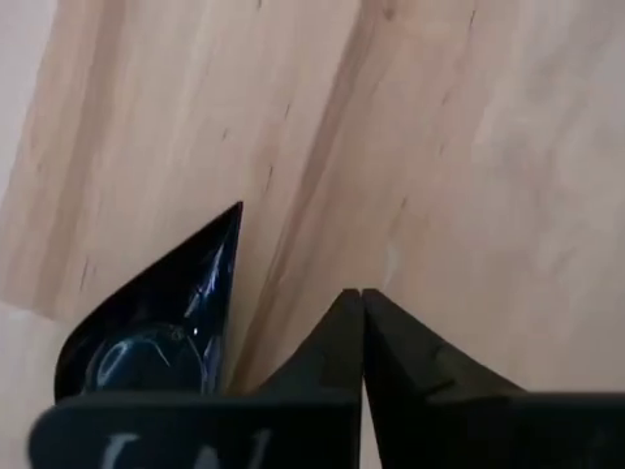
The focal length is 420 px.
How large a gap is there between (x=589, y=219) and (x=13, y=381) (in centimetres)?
19.1

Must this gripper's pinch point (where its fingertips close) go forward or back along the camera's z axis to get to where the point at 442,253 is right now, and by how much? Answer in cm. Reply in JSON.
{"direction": "forward", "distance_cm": 1.8}

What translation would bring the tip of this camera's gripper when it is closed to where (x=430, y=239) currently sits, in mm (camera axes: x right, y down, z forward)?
(22, -19, 18)

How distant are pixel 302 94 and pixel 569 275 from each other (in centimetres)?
9.8

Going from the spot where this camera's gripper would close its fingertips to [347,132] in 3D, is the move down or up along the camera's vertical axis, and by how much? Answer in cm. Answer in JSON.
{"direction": "up", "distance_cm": 5.1}

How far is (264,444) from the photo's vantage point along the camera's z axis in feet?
0.12

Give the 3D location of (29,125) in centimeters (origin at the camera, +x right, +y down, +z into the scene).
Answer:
(-9.1, -3.5, 13.8)

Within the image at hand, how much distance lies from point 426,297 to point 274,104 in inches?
2.97

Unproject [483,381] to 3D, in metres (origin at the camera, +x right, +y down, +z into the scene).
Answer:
(0.025, 0.021, 0.060)

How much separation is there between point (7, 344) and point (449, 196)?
0.15 metres

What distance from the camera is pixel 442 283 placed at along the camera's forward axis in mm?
127

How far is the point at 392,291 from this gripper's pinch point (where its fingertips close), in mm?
23

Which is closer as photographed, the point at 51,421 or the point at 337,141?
the point at 51,421

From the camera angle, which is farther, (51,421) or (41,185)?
(41,185)

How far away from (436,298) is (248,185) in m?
0.07

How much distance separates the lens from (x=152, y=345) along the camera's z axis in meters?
0.12

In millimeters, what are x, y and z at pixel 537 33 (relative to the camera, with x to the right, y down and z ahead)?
(66, -59, 122)

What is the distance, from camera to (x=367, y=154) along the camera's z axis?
12.8cm

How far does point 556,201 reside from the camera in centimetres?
12.3

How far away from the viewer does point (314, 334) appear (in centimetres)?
7.9

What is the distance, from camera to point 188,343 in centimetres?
12.1

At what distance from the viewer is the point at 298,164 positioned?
130 mm

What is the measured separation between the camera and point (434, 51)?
12.5 cm

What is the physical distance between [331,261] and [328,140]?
37 mm

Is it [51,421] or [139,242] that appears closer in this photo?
[51,421]
